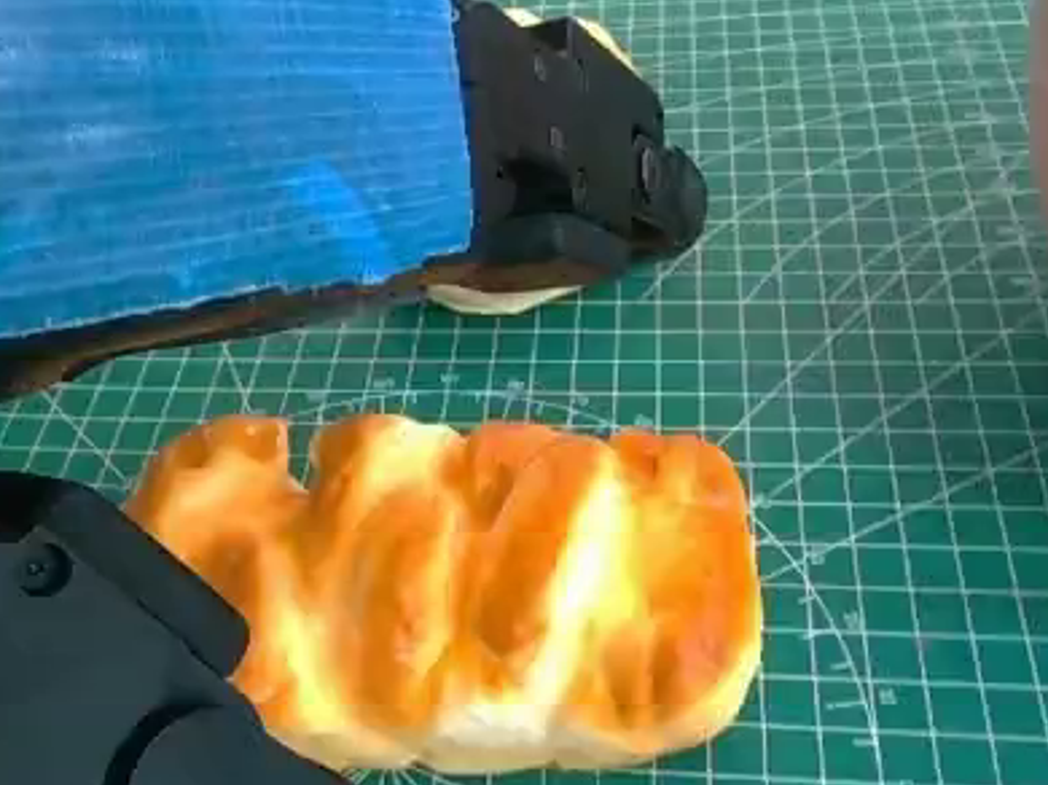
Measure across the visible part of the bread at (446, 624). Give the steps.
Physical size ≈ 5.9 cm
Endpoints: (446, 428), (446, 772)
Size in the image = 772 − 428 = 344 px
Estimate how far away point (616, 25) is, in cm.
32.8
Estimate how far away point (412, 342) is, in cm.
25.4
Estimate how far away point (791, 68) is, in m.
0.305
